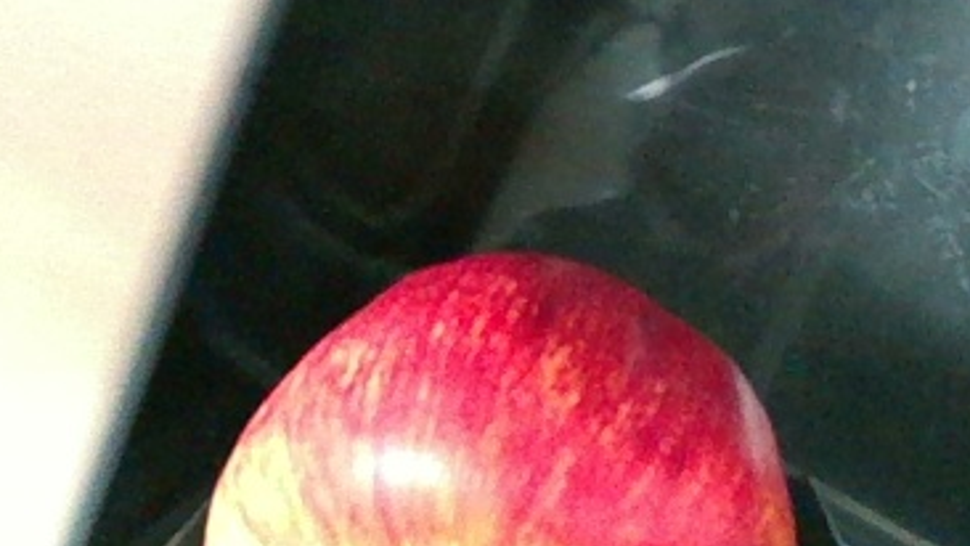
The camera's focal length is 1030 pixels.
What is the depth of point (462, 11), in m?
0.249
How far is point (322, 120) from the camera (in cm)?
26.6
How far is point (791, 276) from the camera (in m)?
0.241
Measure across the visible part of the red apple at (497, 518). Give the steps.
Physical size ≈ 7.0 cm
Endpoints: (208, 518), (793, 518)
Size in pixels = 793 − 208 = 585 px
